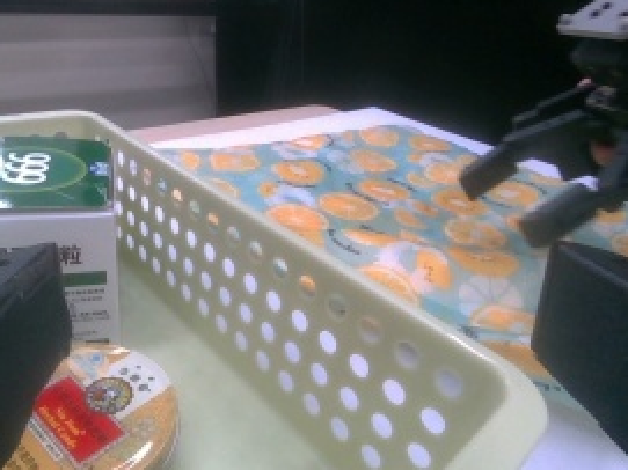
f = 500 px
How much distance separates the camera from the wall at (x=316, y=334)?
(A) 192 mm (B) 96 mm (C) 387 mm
A
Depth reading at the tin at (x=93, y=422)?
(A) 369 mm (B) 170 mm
B
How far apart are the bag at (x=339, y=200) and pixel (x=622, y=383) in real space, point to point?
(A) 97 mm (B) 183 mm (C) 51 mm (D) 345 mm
D
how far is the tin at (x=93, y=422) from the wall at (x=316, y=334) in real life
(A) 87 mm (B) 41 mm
A
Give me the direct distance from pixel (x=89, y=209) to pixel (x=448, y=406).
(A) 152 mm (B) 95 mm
A
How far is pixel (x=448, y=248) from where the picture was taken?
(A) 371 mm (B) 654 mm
A
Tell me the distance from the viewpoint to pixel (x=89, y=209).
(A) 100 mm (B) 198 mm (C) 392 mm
B
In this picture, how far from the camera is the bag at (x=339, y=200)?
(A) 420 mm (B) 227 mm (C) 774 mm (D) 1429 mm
A
